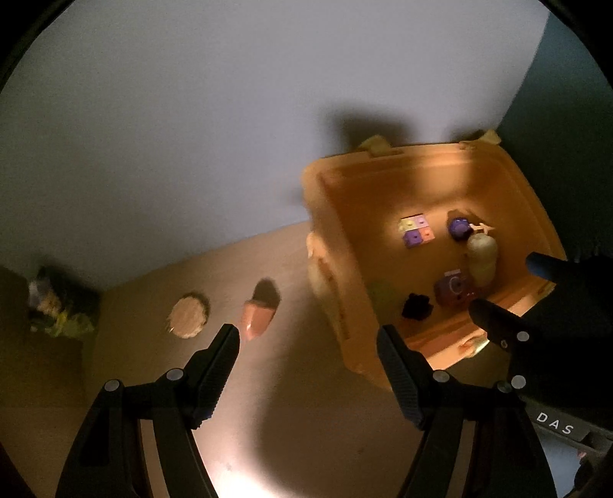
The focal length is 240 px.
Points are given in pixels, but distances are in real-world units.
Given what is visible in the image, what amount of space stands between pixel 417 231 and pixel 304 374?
9.52 inches

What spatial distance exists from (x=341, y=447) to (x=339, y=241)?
259mm

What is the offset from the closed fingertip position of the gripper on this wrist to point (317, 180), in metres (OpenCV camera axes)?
(0.012, -0.103, 0.064)

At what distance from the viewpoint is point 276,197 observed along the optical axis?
10.91 inches

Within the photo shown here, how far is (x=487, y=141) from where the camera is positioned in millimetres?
206

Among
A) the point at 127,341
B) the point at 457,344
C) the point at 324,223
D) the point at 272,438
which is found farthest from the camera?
the point at 127,341

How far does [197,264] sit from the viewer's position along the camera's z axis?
0.323 m

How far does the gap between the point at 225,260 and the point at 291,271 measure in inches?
3.82

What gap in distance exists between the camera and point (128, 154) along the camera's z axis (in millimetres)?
150

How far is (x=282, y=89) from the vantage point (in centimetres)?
15.2

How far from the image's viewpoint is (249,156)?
21.0 cm

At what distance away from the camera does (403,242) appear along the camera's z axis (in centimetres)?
30.7

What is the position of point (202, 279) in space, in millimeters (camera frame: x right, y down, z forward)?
(-144, 27, 315)

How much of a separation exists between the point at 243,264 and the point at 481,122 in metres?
0.394

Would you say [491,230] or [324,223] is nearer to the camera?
[324,223]

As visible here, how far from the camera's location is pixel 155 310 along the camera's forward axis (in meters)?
0.302

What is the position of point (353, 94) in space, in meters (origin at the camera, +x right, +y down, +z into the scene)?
(0.045, -0.148, 0.169)

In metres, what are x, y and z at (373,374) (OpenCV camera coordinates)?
(0.047, 0.076, 0.139)

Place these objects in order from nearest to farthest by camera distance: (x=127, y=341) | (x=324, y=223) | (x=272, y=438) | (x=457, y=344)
(x=457, y=344) < (x=324, y=223) < (x=272, y=438) < (x=127, y=341)

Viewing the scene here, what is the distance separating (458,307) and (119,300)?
53.0cm

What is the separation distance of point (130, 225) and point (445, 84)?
390mm

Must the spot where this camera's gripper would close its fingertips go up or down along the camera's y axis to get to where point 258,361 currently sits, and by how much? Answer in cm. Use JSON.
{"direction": "down", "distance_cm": 9.3}

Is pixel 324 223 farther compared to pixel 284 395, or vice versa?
pixel 284 395

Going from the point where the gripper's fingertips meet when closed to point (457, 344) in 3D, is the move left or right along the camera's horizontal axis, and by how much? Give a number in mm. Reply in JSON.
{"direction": "right", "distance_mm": 109}

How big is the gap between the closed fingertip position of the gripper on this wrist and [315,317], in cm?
16.3

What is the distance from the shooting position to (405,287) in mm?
287

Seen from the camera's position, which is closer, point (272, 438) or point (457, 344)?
point (457, 344)
